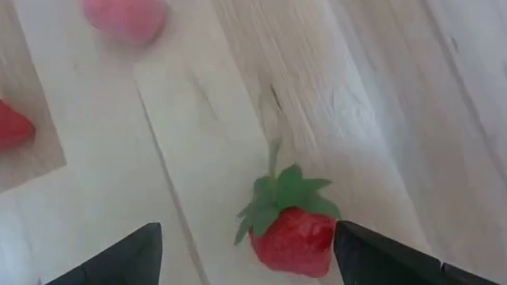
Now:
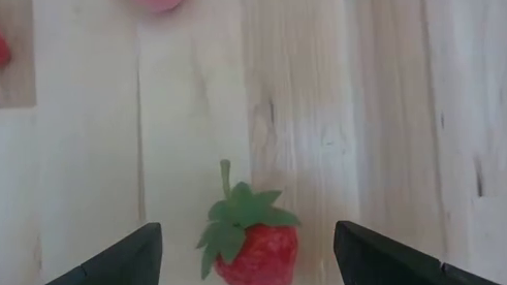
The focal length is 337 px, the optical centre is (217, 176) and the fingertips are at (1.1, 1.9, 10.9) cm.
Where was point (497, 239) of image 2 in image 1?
out of view
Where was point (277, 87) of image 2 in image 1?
[273, 71]
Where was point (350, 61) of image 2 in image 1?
[337, 20]
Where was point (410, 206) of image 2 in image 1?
[447, 139]
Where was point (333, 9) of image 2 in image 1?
out of view
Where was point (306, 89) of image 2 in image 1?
[302, 63]
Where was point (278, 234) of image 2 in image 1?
[312, 220]
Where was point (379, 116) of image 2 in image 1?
[384, 62]
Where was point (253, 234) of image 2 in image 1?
[288, 216]
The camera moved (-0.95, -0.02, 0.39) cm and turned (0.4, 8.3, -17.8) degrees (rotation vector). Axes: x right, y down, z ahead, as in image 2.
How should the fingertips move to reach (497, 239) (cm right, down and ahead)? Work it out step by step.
In image 1: out of view, so can't triangulate
Estimated depth ~ 13.6 cm
Right of the camera ~ 11.5 cm
Down from the camera ~ 2.6 cm
From the fingertips = (right, down, depth) - fingertips = (11.5, 2.6, 13.6) - (1.1, 1.9, 10.9) = (10.4, 0.7, 2.7) cm
Would the fingertips close on that exact spot? no
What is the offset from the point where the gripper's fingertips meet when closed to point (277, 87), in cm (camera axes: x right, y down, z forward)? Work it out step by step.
In image 1: (273, 71)
Lens distortion: small
Corrected for the turn = (273, 71) rotated by (-0.4, -8.3, 17.8) degrees = (253, 90)
Disparity in x = 253 - 277 = -24 px
Pixels from centre = 253 - 217 = 36 px
Depth = (focal length * move right - pixels from centre * move ahead) / disparity = (337 * (-0.95) - 36 * 0.39) / (-24) = (-320.15 - 14.04) / (-24) = -334.19 / (-24) = 13.9 cm
Right of the camera = (x - centre x) * depth / focal length = (277 - 217) * 13.9 / 337 = 2.5 cm
Down from the camera = (y - centre y) * depth / focal length = (87 - 176) * 13.9 / 337 = -3.7 cm
From the fingertips = (right, down, depth) - fingertips = (2.5, -3.7, 13.9) - (1.1, 1.9, 10.9) = (1.4, -5.6, 3.0) cm
Would the fingertips close on that exact spot? no
